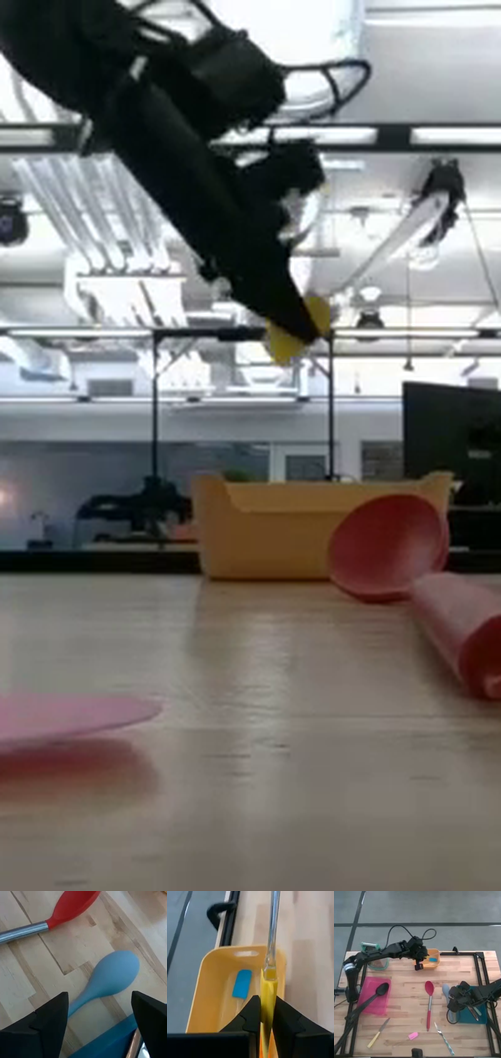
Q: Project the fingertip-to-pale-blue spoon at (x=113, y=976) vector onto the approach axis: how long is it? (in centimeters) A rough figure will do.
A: 11cm.
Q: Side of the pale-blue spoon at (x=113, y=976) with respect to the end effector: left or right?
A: Right.
